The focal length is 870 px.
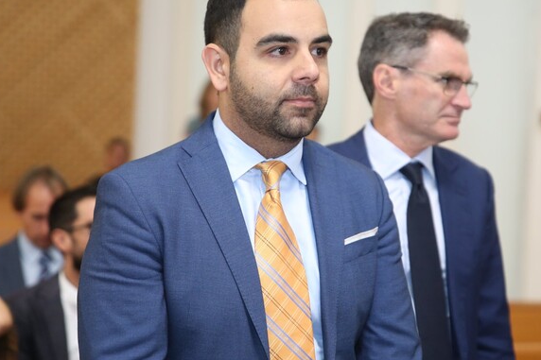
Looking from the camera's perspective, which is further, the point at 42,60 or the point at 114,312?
the point at 42,60

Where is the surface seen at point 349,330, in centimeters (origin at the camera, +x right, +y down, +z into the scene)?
(15, 29, 168)

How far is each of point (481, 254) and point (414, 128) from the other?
39cm

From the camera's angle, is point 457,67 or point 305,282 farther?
point 457,67

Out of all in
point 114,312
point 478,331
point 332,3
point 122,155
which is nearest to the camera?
point 114,312

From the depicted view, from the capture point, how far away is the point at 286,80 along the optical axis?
5.36 ft

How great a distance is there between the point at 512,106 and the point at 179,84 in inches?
110

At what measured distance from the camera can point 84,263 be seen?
1627mm

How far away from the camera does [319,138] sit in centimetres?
540

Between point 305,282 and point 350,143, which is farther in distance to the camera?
point 350,143

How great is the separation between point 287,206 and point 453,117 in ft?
2.81

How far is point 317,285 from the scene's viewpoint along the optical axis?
1.69 metres

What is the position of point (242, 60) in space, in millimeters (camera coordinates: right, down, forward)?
(-53, -229, 1660)

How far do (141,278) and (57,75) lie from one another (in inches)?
317

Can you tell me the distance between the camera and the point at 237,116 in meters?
1.70

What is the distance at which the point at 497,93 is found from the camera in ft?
15.1

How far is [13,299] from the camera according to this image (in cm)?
278

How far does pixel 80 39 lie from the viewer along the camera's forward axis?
927 cm

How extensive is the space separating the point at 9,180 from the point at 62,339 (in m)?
6.84

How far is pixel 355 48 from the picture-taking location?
5110 mm

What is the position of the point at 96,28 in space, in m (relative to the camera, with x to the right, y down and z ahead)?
(-1.85, -1.62, 9.30)

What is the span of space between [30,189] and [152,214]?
8.97 ft

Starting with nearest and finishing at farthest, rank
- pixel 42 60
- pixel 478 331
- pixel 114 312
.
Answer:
pixel 114 312
pixel 478 331
pixel 42 60
